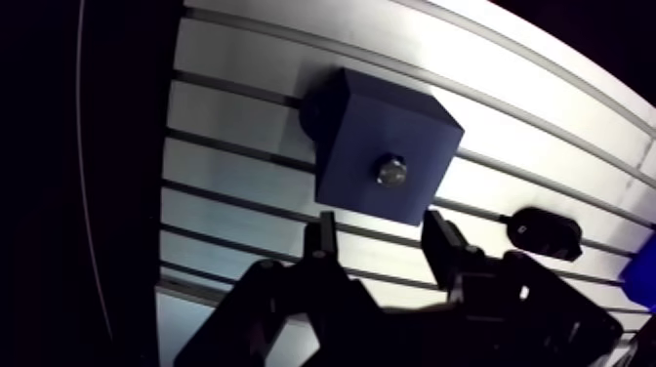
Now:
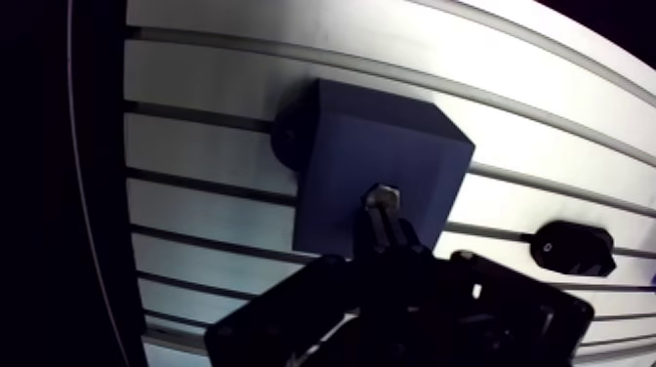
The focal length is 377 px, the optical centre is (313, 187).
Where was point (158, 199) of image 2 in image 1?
[191, 158]
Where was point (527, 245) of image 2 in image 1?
[504, 225]
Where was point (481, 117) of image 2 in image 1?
[470, 110]
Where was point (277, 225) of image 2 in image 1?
[295, 188]
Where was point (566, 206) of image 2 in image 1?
[540, 195]
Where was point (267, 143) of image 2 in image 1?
[296, 117]
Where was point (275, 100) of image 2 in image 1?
[305, 81]
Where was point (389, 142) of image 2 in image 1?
[398, 121]
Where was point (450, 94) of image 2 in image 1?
[447, 90]
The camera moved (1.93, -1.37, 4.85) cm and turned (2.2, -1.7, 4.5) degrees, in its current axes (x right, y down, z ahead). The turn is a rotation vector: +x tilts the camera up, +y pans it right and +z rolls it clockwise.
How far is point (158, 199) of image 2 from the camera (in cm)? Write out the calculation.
In image 1: (191, 158)
Lens distortion: too large to triangulate
Estimated depth ~ 25.9 cm
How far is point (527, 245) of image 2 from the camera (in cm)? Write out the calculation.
In image 1: (504, 225)
Lens distortion: too large to triangulate
Estimated depth ~ 27.9 cm
